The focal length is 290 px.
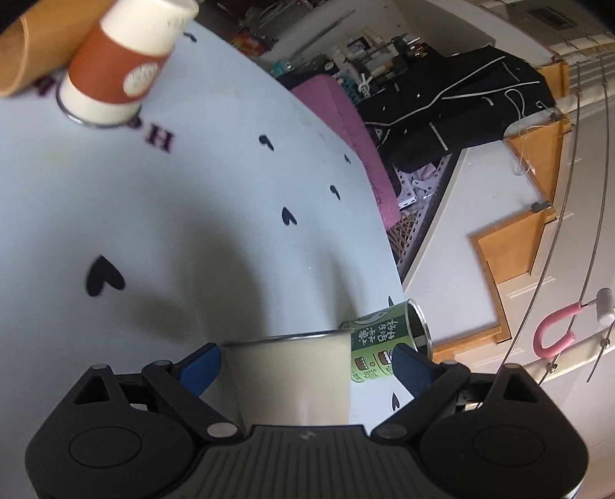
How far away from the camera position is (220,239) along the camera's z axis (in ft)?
0.719

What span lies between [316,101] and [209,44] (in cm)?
66.0

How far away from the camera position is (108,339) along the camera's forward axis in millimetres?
123

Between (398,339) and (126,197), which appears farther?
(398,339)

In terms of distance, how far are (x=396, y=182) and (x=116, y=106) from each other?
31.33 inches

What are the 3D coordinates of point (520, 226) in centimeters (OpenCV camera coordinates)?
(55.6, -14.0, 58.5)

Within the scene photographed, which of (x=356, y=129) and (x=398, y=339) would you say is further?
(x=356, y=129)

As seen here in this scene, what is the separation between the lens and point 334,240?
38.5cm

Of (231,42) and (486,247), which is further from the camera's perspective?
(231,42)

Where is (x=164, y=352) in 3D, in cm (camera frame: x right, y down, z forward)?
(-8.3, 4.3, 14.9)

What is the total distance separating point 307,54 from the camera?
5.620 ft

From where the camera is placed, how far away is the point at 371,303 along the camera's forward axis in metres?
0.412

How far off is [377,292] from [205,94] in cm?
37.2

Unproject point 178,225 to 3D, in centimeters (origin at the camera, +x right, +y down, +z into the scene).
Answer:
(-9.2, -3.9, 18.9)

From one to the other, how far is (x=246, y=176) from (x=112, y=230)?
0.537 ft

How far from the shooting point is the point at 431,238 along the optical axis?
0.723 metres

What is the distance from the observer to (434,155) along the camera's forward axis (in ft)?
2.424

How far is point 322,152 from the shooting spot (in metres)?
0.491

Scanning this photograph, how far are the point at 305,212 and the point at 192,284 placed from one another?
0.655 feet

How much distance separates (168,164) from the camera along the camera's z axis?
0.196m

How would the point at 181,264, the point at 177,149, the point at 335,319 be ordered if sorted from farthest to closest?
the point at 335,319
the point at 177,149
the point at 181,264

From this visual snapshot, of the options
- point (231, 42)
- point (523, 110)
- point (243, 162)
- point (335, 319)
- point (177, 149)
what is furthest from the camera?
point (231, 42)

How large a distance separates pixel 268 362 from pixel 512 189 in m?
0.769
